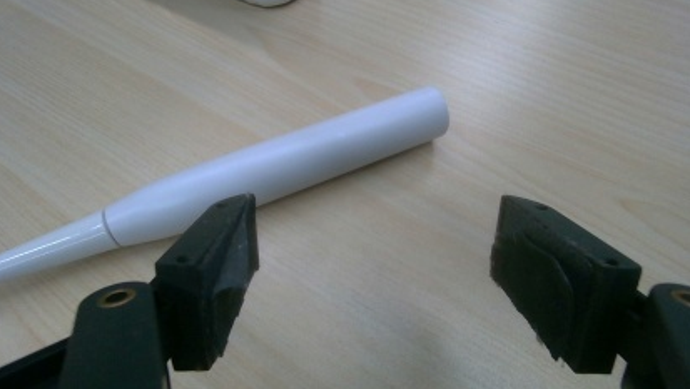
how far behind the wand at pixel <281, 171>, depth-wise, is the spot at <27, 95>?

3.9 cm

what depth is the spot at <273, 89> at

20.2 cm

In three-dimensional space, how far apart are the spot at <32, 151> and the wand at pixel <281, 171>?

12.5 cm

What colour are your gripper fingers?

Black

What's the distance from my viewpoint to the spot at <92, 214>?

13.8 cm

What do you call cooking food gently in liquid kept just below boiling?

Simmering

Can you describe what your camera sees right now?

A smooth, stick-like object with a tapered end lies on a table with a wood-grain surface, with my two dark gripper fingers in the foreground.

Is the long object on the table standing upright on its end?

No, it's lying on its side on the table.

